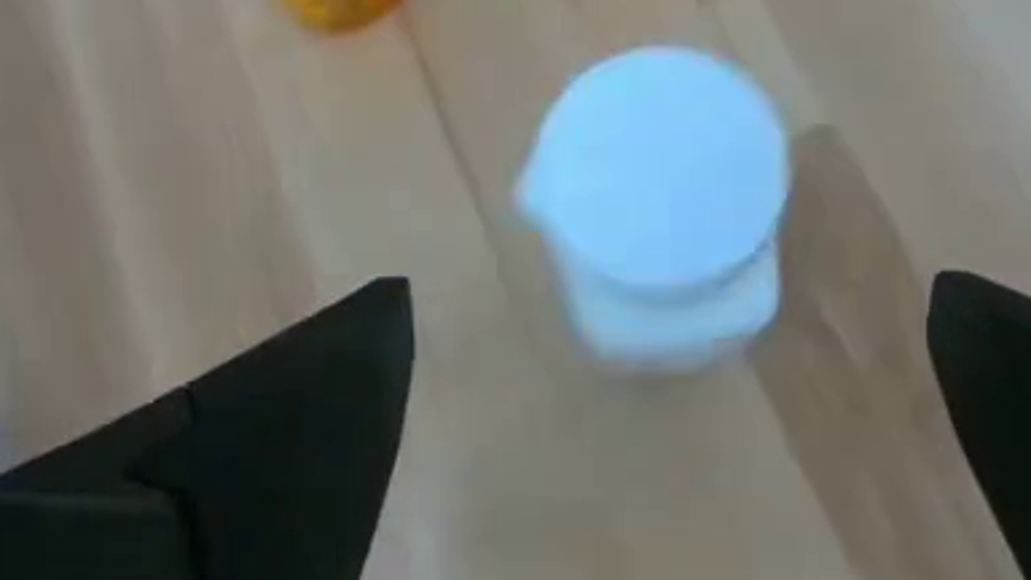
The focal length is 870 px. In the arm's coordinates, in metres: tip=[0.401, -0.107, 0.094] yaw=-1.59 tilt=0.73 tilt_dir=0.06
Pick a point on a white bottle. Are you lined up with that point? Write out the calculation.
White bottle: at (656, 173)
Where the gripper would land if lowered straight down: (668, 370)
Error right in the image ≈ -0.001 m
Error up in the image ≈ 0.025 m
Image right, in the arm's axes = (cos(yaw), sin(yaw)) = (cos(-1.59), sin(-1.59)) = (-0.019, -1.000)
Image up, in the arm's axes = (-sin(yaw), cos(yaw)) = (1.000, -0.019)
Move = error right * image right + error up * image up = -0.001 * (-0.019, -1.000) + 0.025 * (1.000, -0.019) = (0.025, 0.001) m
Target = tip + move = (0.401, -0.107) + (0.025, 0.001) = (0.426, -0.106) m
Length of the move = sqrt(0.025^2 + 0.001^2) = 0.025 m
Lined up (within 0.02 m)? 0.025 >= 0.02, so no
